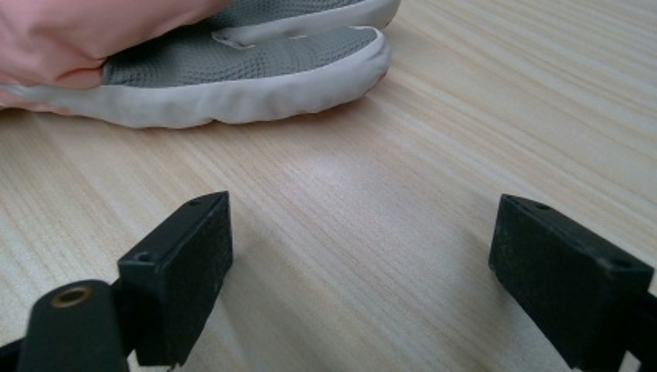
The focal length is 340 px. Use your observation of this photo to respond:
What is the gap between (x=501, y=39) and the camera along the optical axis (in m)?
0.153

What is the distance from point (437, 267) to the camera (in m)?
0.104

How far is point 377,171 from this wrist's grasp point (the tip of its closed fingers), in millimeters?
17

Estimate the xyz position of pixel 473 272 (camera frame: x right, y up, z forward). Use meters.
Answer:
(0.045, -0.027, 0.103)

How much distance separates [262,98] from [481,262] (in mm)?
88

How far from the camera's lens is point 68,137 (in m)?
0.127

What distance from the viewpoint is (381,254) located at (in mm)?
106

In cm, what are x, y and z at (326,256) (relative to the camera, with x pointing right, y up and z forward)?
(-0.1, -2.2, 10.6)

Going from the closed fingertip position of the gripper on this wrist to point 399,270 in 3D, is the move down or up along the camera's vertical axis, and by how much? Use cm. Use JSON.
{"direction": "down", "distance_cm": 2.0}

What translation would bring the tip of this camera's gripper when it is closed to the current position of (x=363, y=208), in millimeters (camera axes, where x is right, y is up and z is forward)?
(3, -1, 1)

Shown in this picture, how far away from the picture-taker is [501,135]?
0.128 meters

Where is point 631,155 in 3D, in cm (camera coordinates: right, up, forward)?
(11.1, 1.1, 12.3)

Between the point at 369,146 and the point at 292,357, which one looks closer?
the point at 292,357

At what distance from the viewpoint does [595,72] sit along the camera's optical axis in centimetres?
14.3

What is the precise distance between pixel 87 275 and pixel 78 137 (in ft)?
0.185

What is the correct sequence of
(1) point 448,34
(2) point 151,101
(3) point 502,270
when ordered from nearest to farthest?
(3) point 502,270
(2) point 151,101
(1) point 448,34

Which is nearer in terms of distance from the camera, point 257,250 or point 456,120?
point 257,250

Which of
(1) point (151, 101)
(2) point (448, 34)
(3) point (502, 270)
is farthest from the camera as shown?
(2) point (448, 34)

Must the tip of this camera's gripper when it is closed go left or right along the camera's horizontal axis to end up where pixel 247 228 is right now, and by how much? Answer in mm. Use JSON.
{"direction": "left", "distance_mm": 35}

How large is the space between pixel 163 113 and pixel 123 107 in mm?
14

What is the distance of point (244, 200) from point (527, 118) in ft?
0.371

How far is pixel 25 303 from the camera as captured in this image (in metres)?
0.099

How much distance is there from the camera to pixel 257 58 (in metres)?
0.113

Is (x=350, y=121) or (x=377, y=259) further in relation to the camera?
(x=350, y=121)

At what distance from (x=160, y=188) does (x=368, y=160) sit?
7.4cm

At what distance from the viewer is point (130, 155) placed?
12.3cm

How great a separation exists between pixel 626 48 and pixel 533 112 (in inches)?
2.43
